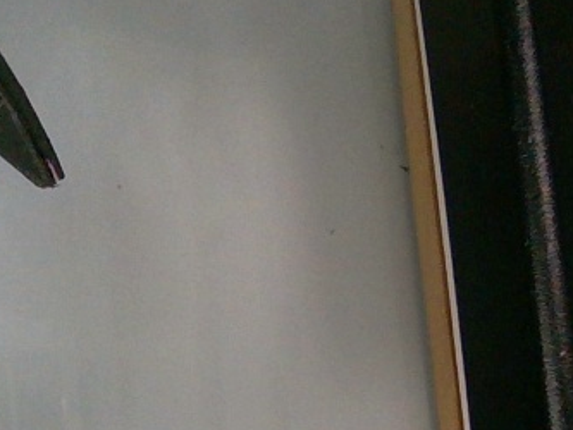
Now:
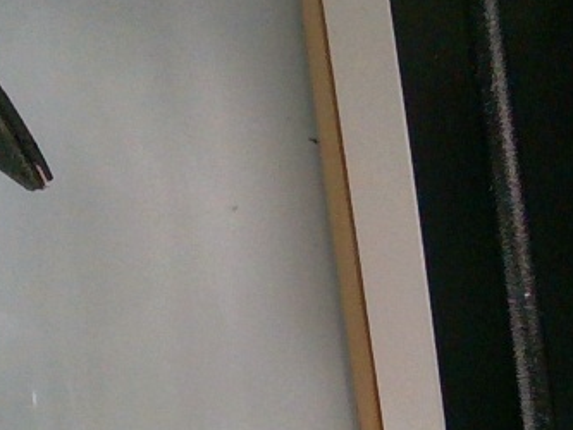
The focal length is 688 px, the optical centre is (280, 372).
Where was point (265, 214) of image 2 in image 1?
[357, 235]
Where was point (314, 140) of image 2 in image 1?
[403, 165]
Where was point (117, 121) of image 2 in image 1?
[226, 145]
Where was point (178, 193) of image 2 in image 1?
[278, 214]
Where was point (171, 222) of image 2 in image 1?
[271, 241]
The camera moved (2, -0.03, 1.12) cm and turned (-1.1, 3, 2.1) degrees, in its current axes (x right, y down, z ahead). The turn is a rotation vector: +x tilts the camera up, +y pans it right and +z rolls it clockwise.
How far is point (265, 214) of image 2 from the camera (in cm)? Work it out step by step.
Match in image 1: (357, 235)
Lens distortion: small
With the camera's turn undone = (357, 235) rotated by (1.1, -3, -2.1) degrees = (316, 220)
Parallax in x = 316 - 265 = 51 px
Pixels from centre = 316 - 280 = 36 px
Depth = (focal length * move right - pixels from centre * move ahead) / parallax = (688 * 2 - 36 * 1.12) / 51 = (1376 - 40.32) / 51 = 1335.68 / 51 = 26.2 cm
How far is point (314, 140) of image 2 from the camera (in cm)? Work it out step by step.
Match in image 1: (403, 165)
Lens distortion: small
With the camera's turn undone = (403, 165) rotated by (1.1, -3, -2.1) degrees = (359, 148)
Parallax in x = 359 - 314 = 45 px
Pixels from centre = 359 - 280 = 79 px
Depth = (focal length * move right - pixels from centre * move ahead) / parallax = (688 * 2 - 79 * 1.12) / 45 = (1376 - 88.48) / 45 = 1287.52 / 45 = 28.6 cm
